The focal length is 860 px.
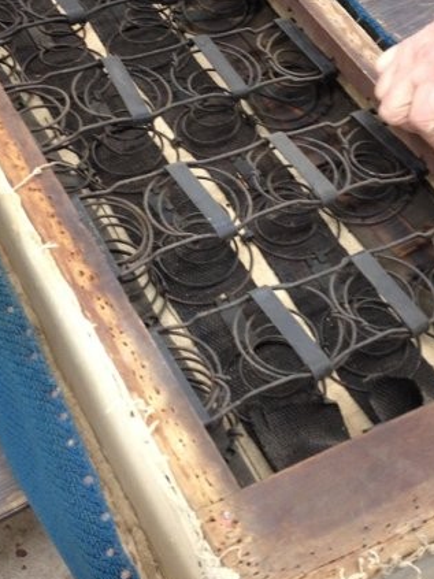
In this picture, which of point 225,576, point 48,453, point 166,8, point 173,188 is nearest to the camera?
point 225,576

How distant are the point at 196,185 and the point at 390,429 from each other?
0.34 metres

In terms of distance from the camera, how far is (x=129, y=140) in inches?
39.8

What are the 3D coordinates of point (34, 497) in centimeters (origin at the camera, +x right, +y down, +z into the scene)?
(-19, 22, 92)

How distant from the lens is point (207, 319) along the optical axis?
86 centimetres

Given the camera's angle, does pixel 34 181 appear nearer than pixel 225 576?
No

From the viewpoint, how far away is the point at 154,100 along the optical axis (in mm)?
1040

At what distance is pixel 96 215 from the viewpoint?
0.92m

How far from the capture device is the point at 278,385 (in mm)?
780

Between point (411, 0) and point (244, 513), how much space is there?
3.41ft

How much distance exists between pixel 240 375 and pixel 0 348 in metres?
0.26

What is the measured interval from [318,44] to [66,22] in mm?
315

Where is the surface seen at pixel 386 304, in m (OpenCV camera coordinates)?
(0.17, 0.01, 0.85)

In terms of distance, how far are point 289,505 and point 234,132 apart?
20.0 inches

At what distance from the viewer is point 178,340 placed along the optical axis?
0.85m

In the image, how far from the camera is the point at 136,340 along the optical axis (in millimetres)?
757

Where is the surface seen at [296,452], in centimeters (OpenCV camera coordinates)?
(7, 15, 79)

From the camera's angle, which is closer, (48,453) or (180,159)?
(48,453)

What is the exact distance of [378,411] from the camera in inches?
32.0

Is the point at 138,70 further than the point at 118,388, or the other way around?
the point at 138,70

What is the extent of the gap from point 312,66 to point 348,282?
1.05 feet

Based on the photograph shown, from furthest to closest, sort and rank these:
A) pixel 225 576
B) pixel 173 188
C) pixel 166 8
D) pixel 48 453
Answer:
pixel 166 8
pixel 173 188
pixel 48 453
pixel 225 576

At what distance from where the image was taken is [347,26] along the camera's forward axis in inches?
41.0
